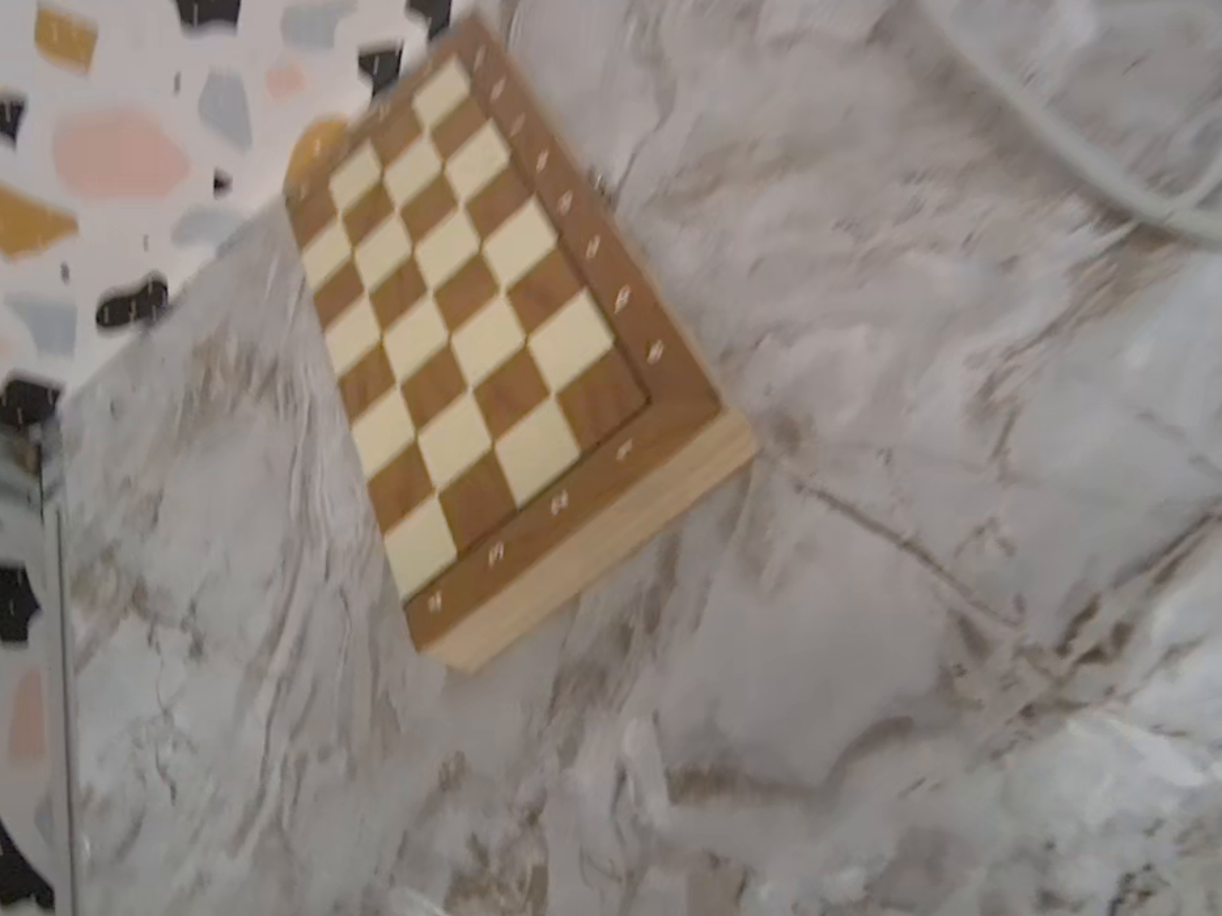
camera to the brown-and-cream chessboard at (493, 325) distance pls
Estimated at 11.6 inches.
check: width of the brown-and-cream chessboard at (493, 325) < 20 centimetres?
Yes
